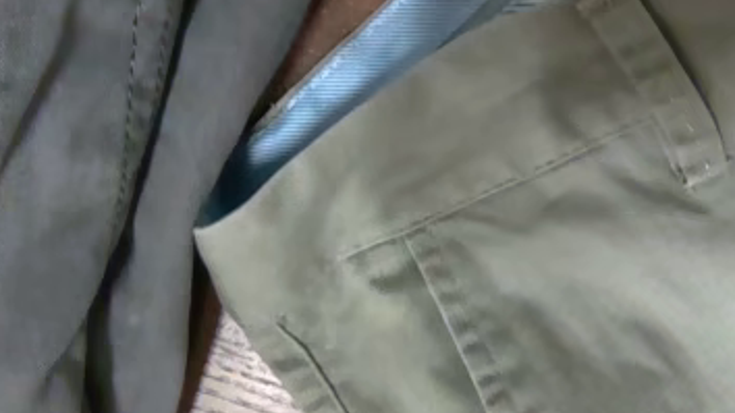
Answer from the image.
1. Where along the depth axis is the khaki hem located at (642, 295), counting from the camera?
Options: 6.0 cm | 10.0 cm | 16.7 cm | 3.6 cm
16.7 cm
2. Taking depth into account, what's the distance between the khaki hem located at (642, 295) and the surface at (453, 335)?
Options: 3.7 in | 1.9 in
1.9 in
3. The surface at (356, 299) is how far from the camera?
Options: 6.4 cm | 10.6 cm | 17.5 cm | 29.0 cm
17.5 cm
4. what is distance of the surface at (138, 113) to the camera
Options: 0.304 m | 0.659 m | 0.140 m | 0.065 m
0.140 m
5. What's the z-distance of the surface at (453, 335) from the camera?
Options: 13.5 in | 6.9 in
6.9 in
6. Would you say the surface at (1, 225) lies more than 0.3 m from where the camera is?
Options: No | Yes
No
